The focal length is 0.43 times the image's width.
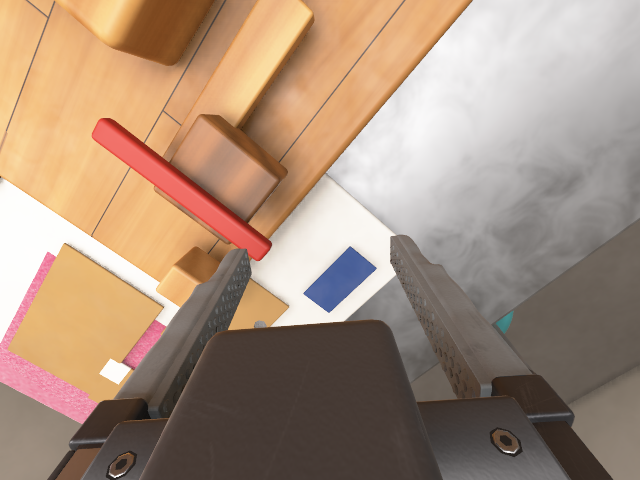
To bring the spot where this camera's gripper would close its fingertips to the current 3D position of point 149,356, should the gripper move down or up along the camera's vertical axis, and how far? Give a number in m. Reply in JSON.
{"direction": "down", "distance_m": 0.028}

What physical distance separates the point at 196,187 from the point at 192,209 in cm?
1.8

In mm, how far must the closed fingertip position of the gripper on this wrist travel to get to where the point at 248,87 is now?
169

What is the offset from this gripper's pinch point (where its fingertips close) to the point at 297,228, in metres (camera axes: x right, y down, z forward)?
(-0.029, -0.024, 0.216)

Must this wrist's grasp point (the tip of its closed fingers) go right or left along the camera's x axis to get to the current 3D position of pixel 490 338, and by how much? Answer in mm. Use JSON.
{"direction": "right", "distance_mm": 50}

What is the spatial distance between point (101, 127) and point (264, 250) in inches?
5.93

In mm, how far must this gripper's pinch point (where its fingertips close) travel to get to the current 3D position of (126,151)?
174

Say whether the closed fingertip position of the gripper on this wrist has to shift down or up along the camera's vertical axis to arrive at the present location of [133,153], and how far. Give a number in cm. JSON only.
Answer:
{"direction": "up", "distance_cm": 7.5}

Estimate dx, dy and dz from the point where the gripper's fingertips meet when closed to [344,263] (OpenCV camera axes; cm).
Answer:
(3.4, 2.3, 22.7)

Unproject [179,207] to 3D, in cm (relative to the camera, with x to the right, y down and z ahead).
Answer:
(-12.1, -2.8, 25.2)

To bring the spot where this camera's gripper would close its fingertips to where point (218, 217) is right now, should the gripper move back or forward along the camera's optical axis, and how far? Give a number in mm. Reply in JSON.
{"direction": "forward", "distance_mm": 70}

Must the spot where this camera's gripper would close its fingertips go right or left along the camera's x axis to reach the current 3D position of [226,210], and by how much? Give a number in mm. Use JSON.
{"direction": "left", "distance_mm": 77}

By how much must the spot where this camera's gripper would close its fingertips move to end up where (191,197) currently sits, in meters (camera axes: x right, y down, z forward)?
(-0.102, -0.043, 0.064)

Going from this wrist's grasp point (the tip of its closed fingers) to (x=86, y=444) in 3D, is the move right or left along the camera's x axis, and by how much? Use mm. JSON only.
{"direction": "left", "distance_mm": 52}

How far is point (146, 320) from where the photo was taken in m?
0.449

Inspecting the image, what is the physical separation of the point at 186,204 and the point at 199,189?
1.6 centimetres

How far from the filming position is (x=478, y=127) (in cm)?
33.8

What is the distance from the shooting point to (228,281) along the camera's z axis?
133 mm

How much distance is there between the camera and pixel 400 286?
1.389ft

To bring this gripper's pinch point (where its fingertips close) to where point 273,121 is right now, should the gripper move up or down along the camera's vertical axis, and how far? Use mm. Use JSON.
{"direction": "up", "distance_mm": 127}
